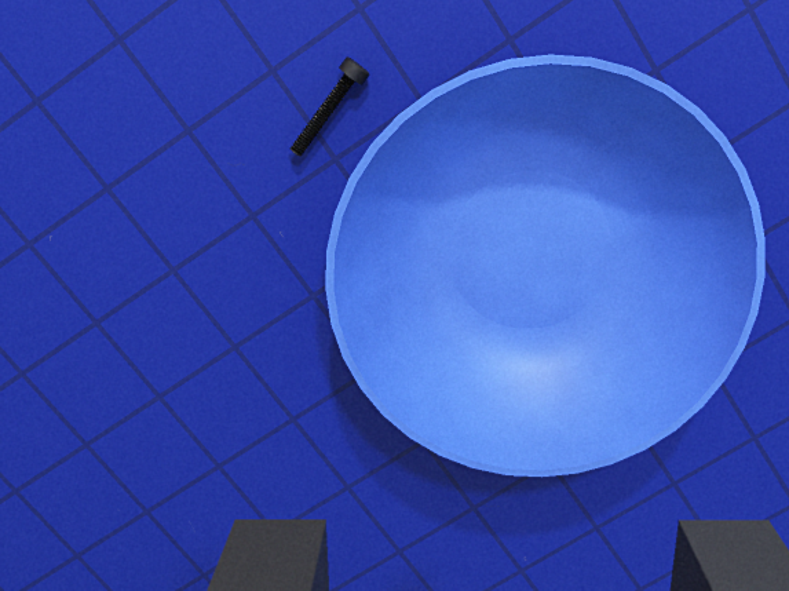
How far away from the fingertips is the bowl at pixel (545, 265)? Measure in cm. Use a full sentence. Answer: The separation between the fingertips and the bowl at pixel (545, 265) measures 21.8 cm.
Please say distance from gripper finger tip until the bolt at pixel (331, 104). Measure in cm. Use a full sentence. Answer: From the end effector fingertips to the bolt at pixel (331, 104) it is 22.2 cm.
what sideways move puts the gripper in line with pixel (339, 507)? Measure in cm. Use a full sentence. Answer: The horizontal offset in the image from the tool tip to pixel (339, 507) is 5.5 cm left.
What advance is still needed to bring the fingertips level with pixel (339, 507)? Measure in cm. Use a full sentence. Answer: The gripper's remaining advance to be level with pixel (339, 507) is 21.2 cm.
